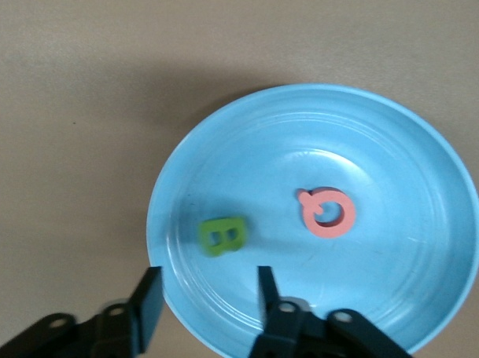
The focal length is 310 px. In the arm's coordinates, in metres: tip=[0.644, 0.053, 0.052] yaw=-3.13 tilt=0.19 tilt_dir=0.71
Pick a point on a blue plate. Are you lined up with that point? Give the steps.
Blue plate: at (403, 268)
Going straight down, the gripper lands at: (221, 245)
Offset right in the image ≈ 0.118 m
Offset up in the image ≈ -0.011 m
Image right, in the arm's axes = (cos(yaw), sin(yaw)) = (cos(-3.13), sin(-3.13)) = (-1.000, -0.012)
Image up, in the arm's axes = (-sin(yaw), cos(yaw)) = (0.012, -1.000)
Move = offset right × image right + offset up × image up = 0.118 × (-1.000, -0.012) + (-0.011) × (0.012, -1.000) = (-0.118, 0.010) m
New position = tip + move = (0.644, 0.053) + (-0.118, 0.010) = (0.526, 0.063) m
Distance to move = √((-0.118)² + 0.010²) = 0.118 m
Lined up (within 0.02 m)? 0.118 ≥ 0.02, so no
